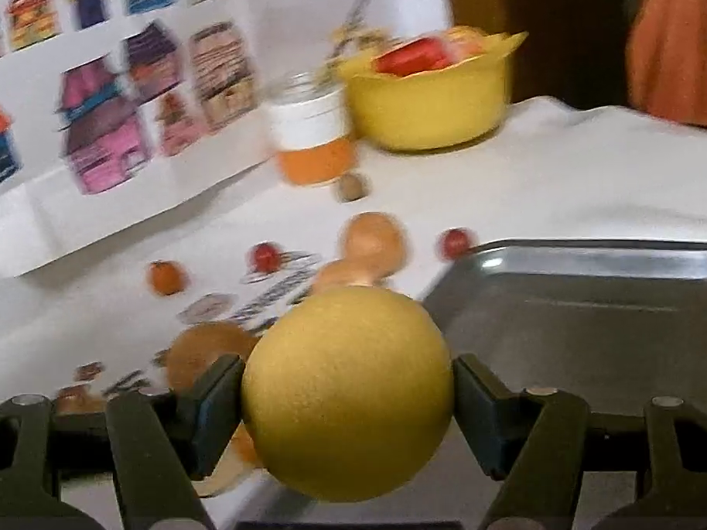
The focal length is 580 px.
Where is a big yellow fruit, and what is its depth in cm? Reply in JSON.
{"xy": [348, 387], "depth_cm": 11.2}
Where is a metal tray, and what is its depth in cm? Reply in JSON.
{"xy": [614, 323], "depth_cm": 30.0}
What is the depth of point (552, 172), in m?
0.513
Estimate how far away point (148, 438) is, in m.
0.077
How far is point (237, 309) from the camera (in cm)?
41.0
